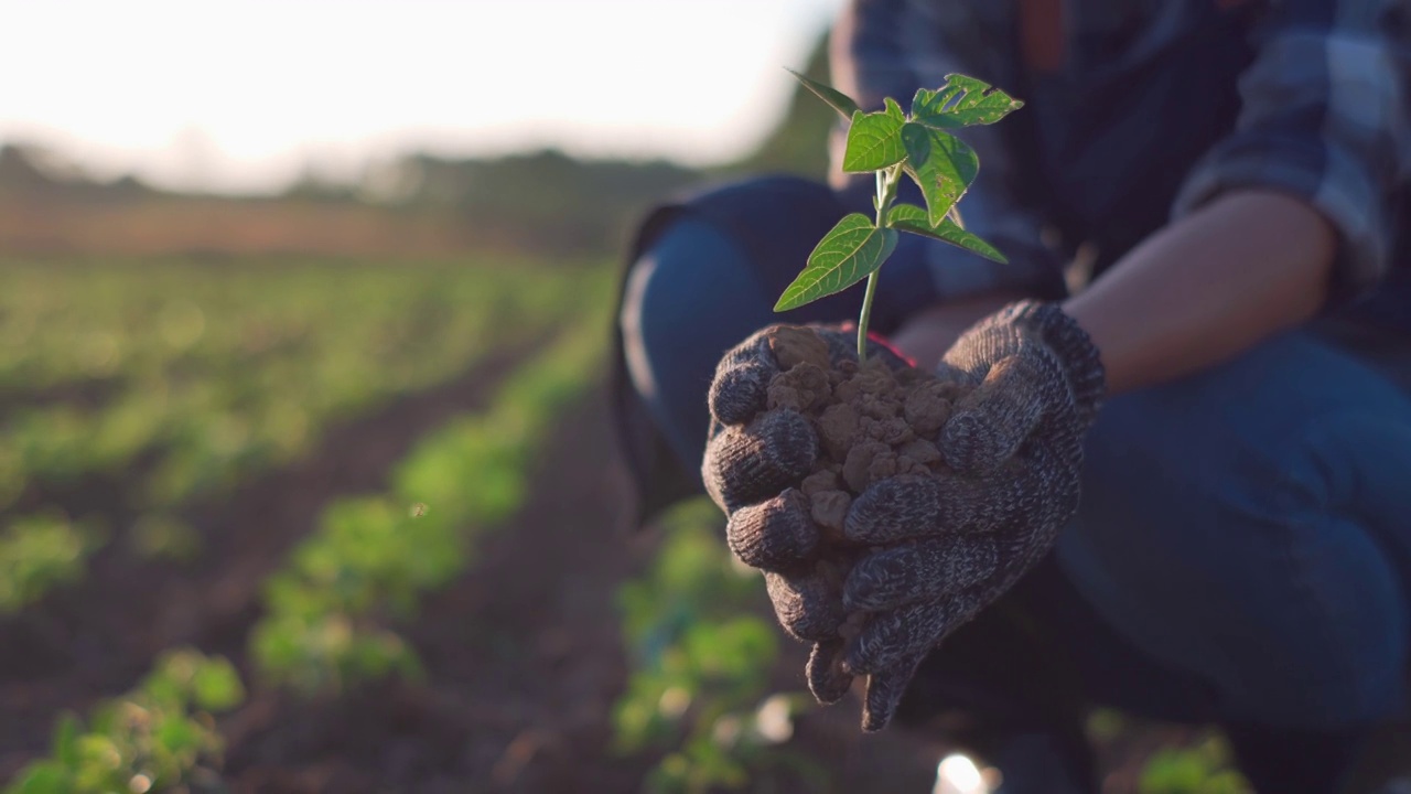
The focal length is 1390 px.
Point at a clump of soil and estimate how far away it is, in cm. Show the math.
Location: (858, 420)
Opposite edges: (774, 330), (908, 473)
Size in the image = sqrt((908 - 774)^2 + (473 - 330)^2) = 196 px
Actual size: about 8.1 cm
Distance = focal length * actual size / size in the image = 1390 * 8.1 / 196 = 57.4 cm
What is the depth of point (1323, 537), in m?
0.712
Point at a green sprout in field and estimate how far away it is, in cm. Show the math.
Location: (893, 160)
Opposite edges: (786, 310), (970, 78)
Size in the image = sqrt((970 - 786)^2 + (310 - 78)^2) = 296 px
Actual size: about 11.7 cm
Distance = focal length * actual size / size in the image = 1390 * 11.7 / 296 = 54.9 cm
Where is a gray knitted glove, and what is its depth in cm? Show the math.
Location: (972, 497)
Opposite edges: (866, 727), (1069, 320)
Size in the image = sqrt((1069 - 866)^2 + (727 - 320)^2) = 455 px
Actual size: about 18.5 cm
Distance = focal length * actual size / size in the image = 1390 * 18.5 / 455 = 56.5 cm
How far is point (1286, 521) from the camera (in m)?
0.710
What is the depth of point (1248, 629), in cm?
73.9
